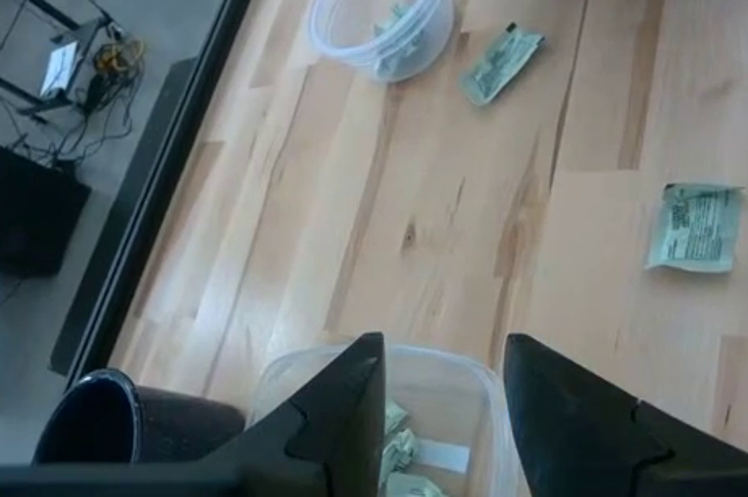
Project the fingertip-to-black cup vector onto the approach axis: how long is it?
A) 281 millimetres B) 101 millimetres C) 168 millimetres D) 470 millimetres
Answer: C)
What's the end-effector-frame vertical offset between the gripper's line and the black cup?
A) down: 137 millimetres B) up: 137 millimetres
Answer: A)
